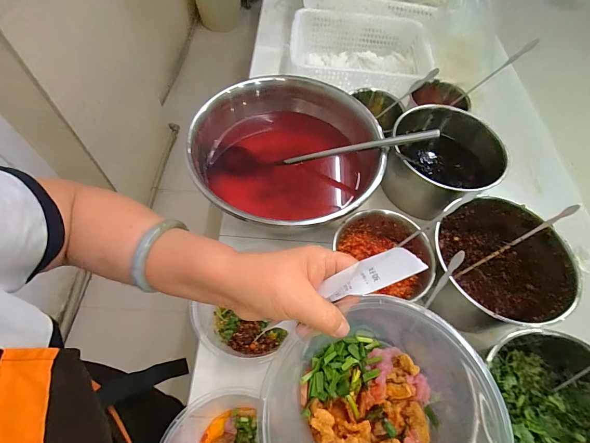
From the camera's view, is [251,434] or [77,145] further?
[77,145]

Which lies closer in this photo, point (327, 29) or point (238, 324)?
point (238, 324)

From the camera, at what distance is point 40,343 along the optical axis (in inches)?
8.55

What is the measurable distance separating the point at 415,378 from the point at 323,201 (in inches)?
15.12

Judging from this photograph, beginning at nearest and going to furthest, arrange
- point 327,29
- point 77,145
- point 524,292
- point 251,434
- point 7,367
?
point 7,367 < point 251,434 < point 524,292 < point 327,29 < point 77,145

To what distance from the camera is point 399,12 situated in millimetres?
883

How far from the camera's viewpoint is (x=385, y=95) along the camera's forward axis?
0.70 m

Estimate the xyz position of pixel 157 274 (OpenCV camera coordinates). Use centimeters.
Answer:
(-12.1, 4.7, 27.0)

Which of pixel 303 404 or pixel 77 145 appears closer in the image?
pixel 303 404

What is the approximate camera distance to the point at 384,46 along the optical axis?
91.5 centimetres

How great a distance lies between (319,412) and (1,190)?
315 millimetres

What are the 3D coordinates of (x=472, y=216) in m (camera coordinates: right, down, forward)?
(0.326, -0.009, 0.564)

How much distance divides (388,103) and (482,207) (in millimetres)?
320

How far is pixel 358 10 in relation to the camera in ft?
2.85

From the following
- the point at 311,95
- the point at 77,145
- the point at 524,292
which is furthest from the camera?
the point at 77,145

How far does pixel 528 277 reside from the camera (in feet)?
1.79

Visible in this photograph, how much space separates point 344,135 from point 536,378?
55.0 centimetres

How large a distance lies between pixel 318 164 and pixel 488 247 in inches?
14.13

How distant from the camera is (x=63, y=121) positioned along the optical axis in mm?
929

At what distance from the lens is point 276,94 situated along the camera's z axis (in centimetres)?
66.5

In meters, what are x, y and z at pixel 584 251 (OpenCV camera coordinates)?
(0.569, 0.060, 0.605)

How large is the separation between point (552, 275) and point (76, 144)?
1.32 metres

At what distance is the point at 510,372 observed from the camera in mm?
453
